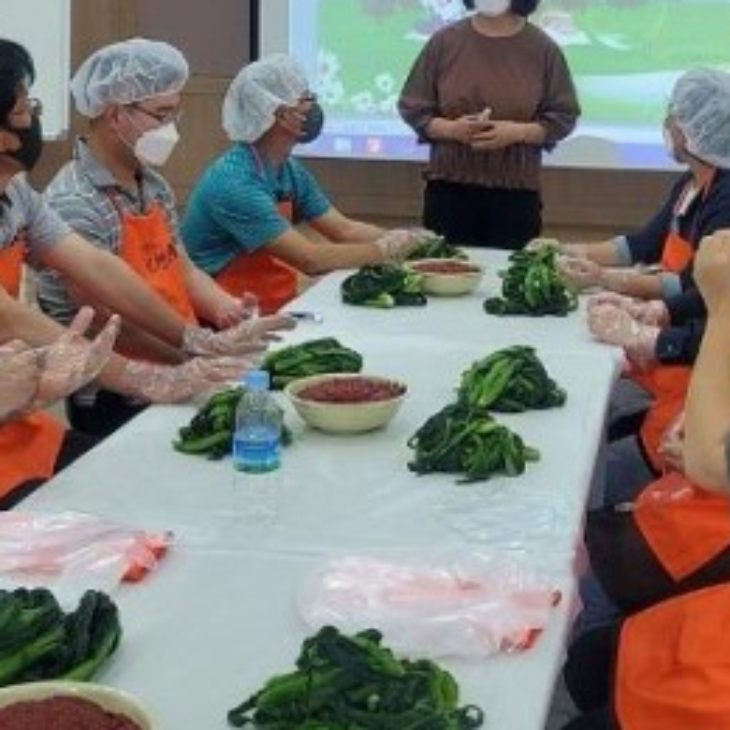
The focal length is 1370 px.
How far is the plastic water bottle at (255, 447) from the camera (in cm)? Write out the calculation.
Opposite edges: (263, 370), (254, 526)
True span: about 24.6 cm
Apparent span = sqrt((263 - 254)^2 + (526 - 370)^2) = 156 px
Depth = focal length * true span / apparent span = 1370 * 24.6 / 156 = 216.0 cm
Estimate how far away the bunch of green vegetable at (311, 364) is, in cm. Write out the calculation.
Opposite edges: (265, 371), (357, 350)
True span: about 17.9 cm
Apparent span = sqrt((357 - 265)^2 + (371 - 350)^2) = 94 px
Depth = focal length * true span / apparent span = 1370 * 17.9 / 94 = 260.9 cm
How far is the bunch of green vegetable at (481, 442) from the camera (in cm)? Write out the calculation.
Opposite edges: (411, 437), (538, 454)
True span: about 20.0 cm
Apparent span = sqrt((538 - 411)^2 + (454 - 437)^2) = 128 px
Depth = focal length * true span / apparent span = 1370 * 20.0 / 128 = 214.1 cm
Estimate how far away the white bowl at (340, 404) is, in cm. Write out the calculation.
Opposite edges: (286, 392), (407, 392)
True span: about 20.2 cm
Apparent span = 407 - 286 = 121 px
Depth = focal length * true span / apparent span = 1370 * 20.2 / 121 = 228.7 cm
